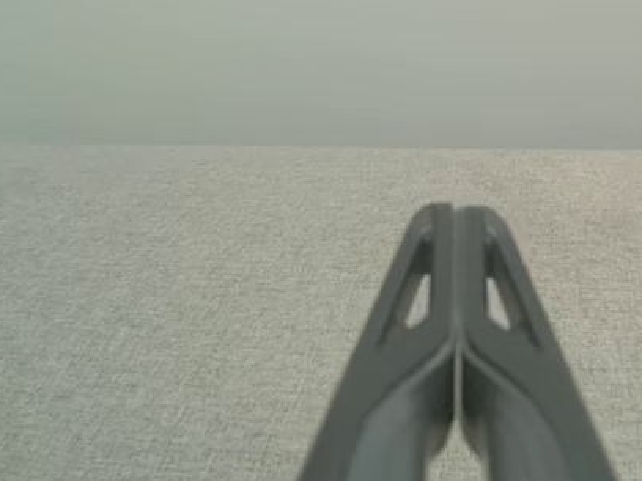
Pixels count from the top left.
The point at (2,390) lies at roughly 13 inches from the camera.
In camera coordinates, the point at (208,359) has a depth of 13 inches.
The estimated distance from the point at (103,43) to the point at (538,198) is 20 inches.
